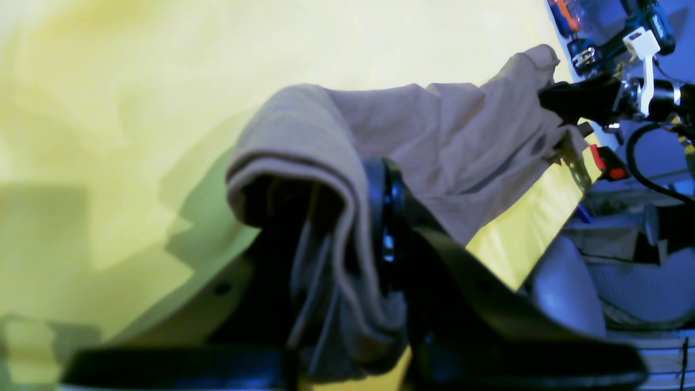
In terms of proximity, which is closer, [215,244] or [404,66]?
[215,244]

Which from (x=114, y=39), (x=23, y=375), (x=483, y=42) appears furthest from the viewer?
(x=483, y=42)

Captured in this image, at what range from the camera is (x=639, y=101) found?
0.40 m

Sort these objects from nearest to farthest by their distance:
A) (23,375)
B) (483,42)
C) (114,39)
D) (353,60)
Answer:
(23,375), (114,39), (353,60), (483,42)

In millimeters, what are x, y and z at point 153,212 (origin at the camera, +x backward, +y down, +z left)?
(-127, 6, 86)

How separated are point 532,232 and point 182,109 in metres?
0.34

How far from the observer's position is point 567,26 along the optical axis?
0.69 m

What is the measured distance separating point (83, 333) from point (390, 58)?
248 mm

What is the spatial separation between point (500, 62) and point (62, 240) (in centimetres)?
45.3

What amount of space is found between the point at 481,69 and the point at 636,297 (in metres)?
1.28

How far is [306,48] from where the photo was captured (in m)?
0.19

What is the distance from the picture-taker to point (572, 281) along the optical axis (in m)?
1.09

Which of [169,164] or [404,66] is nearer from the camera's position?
[169,164]

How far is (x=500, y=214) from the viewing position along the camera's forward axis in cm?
27.2

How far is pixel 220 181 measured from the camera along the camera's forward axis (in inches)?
5.72

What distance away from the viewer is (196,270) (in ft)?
0.43

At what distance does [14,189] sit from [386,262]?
5.28 inches

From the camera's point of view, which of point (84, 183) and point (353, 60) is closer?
point (84, 183)

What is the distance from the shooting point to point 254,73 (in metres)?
0.17

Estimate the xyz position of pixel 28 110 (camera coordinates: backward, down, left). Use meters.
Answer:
(-0.108, -0.033, 0.122)

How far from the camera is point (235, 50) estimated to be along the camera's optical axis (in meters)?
0.16

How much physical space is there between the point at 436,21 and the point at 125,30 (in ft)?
0.88

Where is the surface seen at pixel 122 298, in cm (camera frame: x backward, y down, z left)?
(-11.5, 3.9, 9.1)
